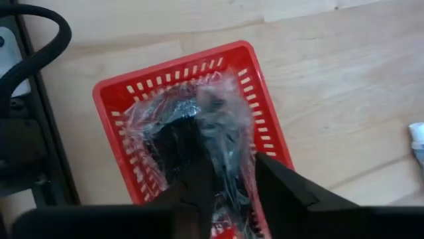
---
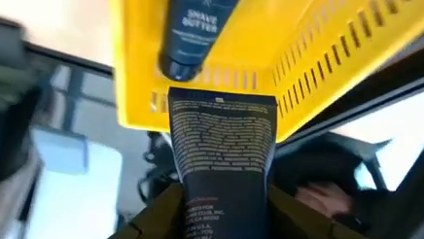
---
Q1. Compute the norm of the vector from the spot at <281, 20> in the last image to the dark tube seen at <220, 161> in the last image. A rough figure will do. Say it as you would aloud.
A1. Six inches

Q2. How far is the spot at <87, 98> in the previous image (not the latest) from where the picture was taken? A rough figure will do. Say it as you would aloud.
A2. Seven inches

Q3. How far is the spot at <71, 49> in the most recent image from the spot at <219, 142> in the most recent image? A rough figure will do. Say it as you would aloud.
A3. Seven inches

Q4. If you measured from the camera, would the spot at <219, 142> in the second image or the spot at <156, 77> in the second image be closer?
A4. The spot at <219, 142> in the second image

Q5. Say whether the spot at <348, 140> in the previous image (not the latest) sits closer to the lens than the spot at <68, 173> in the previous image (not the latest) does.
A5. No

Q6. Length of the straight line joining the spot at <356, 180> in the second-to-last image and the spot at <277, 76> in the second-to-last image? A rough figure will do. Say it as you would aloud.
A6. Six inches

